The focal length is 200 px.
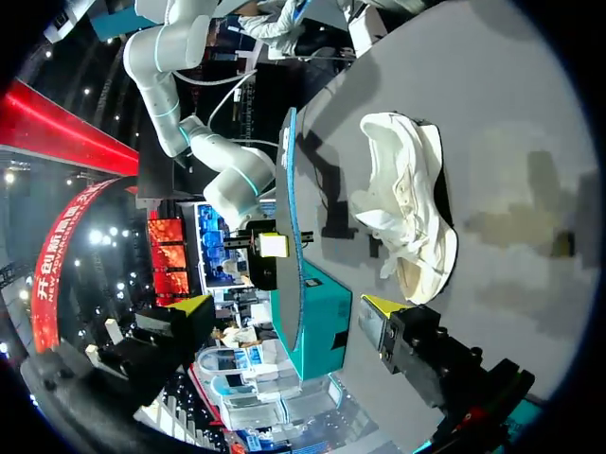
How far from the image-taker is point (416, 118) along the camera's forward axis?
0.867 feet

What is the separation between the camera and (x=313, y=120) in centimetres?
62.9

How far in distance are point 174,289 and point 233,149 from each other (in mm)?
6285

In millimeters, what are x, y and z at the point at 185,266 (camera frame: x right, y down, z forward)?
(-3278, 1173, 5188)

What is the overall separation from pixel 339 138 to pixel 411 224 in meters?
0.379

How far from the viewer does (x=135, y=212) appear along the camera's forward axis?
4421 millimetres

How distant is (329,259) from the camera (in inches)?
23.57

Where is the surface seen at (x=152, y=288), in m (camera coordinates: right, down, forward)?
(-4.361, 1.873, 4.745)

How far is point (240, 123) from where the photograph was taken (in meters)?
2.223

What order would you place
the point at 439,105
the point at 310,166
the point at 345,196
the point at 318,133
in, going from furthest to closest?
the point at 310,166
the point at 318,133
the point at 345,196
the point at 439,105

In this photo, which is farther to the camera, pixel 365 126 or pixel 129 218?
pixel 129 218

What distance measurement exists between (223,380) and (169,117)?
17.814ft

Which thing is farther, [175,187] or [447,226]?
[175,187]

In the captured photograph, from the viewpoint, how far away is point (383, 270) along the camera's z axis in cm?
26.9

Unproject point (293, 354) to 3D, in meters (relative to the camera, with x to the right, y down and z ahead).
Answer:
(-0.012, 0.451, 0.604)

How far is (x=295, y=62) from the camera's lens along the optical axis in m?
2.171

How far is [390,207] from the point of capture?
0.251 m

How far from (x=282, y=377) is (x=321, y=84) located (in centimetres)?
565.0

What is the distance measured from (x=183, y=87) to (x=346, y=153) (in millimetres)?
2903

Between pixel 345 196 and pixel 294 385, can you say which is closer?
pixel 345 196

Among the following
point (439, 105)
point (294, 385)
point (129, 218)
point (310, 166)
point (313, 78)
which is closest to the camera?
point (439, 105)

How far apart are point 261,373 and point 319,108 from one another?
5332 mm

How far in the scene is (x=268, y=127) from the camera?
2.225m
